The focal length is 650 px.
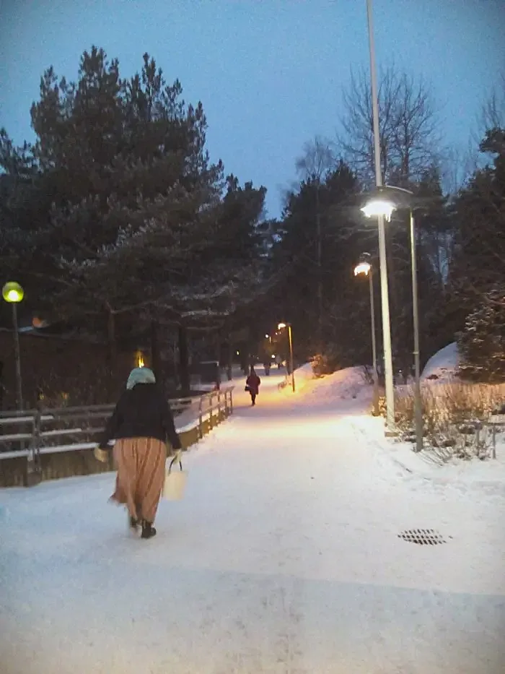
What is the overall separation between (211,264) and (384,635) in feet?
69.7

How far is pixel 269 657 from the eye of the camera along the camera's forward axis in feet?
12.9

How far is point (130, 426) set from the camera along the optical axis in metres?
6.50

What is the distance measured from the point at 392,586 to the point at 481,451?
18.4ft

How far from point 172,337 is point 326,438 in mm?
28218

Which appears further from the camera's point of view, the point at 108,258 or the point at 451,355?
the point at 451,355

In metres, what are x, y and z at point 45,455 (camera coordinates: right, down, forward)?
(-3.30, 1.89, 10.43)

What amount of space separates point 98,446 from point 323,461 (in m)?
5.85

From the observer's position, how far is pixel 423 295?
3566 centimetres

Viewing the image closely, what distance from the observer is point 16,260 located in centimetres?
2000

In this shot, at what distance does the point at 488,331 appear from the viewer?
2206cm

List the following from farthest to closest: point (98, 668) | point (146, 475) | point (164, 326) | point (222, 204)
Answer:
1. point (164, 326)
2. point (222, 204)
3. point (146, 475)
4. point (98, 668)

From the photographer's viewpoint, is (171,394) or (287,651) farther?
(171,394)

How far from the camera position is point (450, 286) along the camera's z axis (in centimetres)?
2619

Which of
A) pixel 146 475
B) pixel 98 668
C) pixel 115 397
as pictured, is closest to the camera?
pixel 98 668

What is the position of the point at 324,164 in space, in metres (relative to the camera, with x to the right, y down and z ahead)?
(5.52, -13.26, 50.28)

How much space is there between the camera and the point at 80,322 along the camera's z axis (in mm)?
23734

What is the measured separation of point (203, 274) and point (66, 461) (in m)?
14.6

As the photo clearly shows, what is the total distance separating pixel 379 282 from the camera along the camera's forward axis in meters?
37.2

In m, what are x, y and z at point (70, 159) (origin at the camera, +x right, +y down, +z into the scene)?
(-5.75, -5.60, 20.62)

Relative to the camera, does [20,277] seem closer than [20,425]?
No

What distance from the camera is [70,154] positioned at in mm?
20547

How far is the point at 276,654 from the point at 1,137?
1867 centimetres
